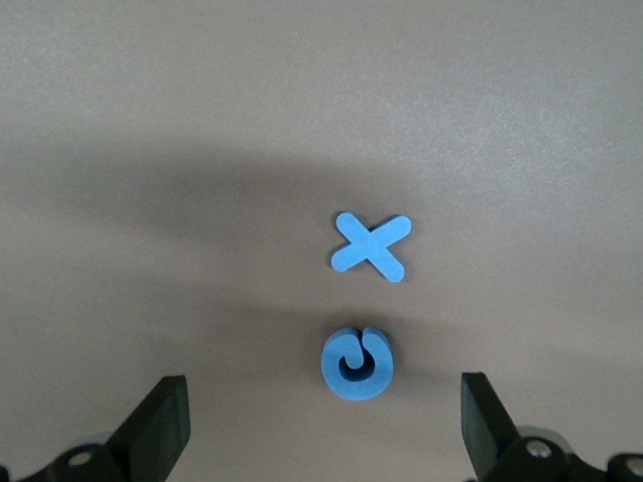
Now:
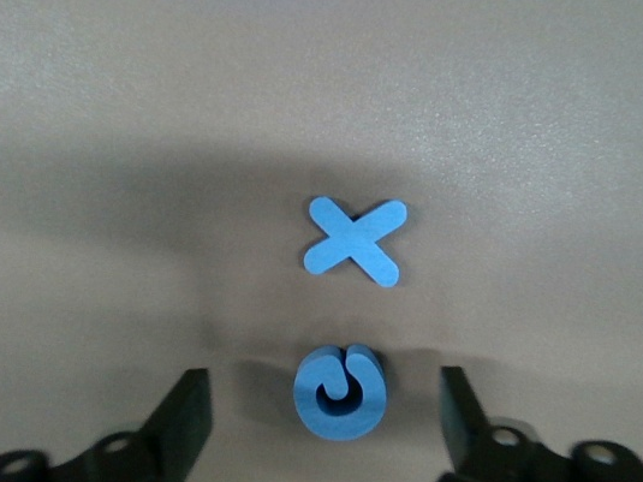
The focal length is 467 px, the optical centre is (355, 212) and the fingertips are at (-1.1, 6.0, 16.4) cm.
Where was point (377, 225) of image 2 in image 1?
[388, 235]
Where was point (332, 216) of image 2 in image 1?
[353, 228]
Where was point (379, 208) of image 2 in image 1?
[389, 222]
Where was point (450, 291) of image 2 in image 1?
[445, 286]
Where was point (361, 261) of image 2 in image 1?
[375, 262]
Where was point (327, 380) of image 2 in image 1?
[348, 353]
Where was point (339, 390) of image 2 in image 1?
[357, 361]
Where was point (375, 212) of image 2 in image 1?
[387, 224]
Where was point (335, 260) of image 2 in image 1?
[355, 261]
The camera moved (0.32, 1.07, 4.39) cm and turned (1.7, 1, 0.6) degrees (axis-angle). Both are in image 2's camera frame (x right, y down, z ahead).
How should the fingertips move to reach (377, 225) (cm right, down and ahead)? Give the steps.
Same point in image 1: (388, 235)
Lens distortion: small
Corrected for the turn = (388, 235) rotated by (-1.7, -1, -0.6) degrees = (380, 249)
Disparity in y = 249 - 225 = 24 px
Pixels from centre = 249 - 212 = 37 px
Depth = (focal length * move down - pixels from centre * move ahead) / disparity = (467 * 1.07 - 37 * 4.39) / 24 = (499.69 - 162.43) / 24 = 337.26 / 24 = 14.1 cm
Right of the camera = (x - centre x) * depth / focal length = (377 - 355) * 14.1 / 467 = 0.7 cm
Down from the camera = (y - centre y) * depth / focal length = (225 - 212) * 14.1 / 467 = 0.4 cm
Offset = (right, down, depth) - fingertips = (0.7, 0.4, 14.1) - (-1.1, 6.0, 16.4) = (1.8, -5.6, -2.3) cm
Would closing now pinch that exact spot? no
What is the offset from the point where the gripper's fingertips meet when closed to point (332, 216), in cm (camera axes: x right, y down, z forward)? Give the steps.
Same point in image 1: (353, 228)
Lens distortion: small
Corrected for the turn = (353, 228) rotated by (-1.7, -1, -0.6) degrees = (345, 242)
Disparity in y = 242 - 216 = 26 px
Pixels from centre = 242 - 212 = 30 px
Depth = (focal length * move down - pixels from centre * move ahead) / disparity = (467 * 1.07 - 30 * 4.39) / 26 = (499.69 - 131.7) / 26 = 367.99 / 26 = 14.2 cm
Right of the camera = (x - centre x) * depth / focal length = (332 - 355) * 14.2 / 467 = -0.7 cm
Down from the camera = (y - centre y) * depth / focal length = (216 - 212) * 14.2 / 467 = 0.1 cm
Offset = (right, down, depth) - fingertips = (-0.7, 0.1, 14.2) - (-1.1, 6.0, 16.4) = (0.4, -5.9, -2.2) cm
Would closing now pinch that exact spot? no
